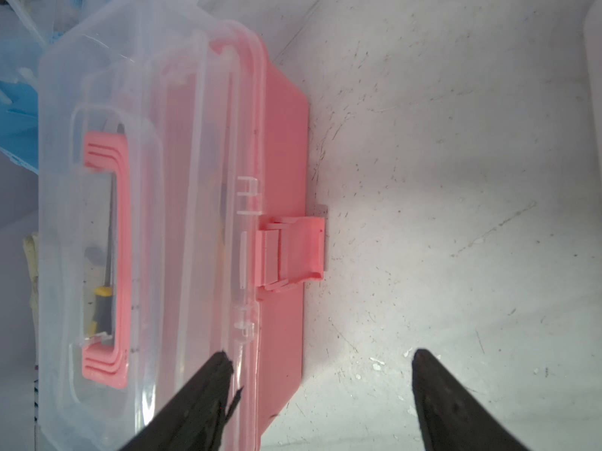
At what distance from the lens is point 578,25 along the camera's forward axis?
131 millimetres

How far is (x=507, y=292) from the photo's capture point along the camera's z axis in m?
0.150

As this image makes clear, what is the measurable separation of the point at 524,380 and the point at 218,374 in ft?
0.585

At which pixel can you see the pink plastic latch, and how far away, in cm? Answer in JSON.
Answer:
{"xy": [293, 254], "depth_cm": 18.3}

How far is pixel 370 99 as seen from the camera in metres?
0.192

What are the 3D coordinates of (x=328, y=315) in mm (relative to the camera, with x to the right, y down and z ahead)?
(24, 71, 213)

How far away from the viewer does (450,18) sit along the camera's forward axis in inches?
6.42

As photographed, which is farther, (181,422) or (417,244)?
(417,244)

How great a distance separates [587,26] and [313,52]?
176 mm

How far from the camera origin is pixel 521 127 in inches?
5.69

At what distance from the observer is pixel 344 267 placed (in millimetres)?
205

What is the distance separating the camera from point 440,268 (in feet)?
0.553

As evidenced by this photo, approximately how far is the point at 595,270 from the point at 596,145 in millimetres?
65

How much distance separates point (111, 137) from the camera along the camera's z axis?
0.437 ft

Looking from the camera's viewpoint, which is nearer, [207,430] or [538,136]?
[207,430]

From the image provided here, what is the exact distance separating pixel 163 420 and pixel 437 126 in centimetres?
19.8

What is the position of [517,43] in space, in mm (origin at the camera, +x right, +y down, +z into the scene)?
(133, -105, 145)

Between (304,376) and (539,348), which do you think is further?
(304,376)
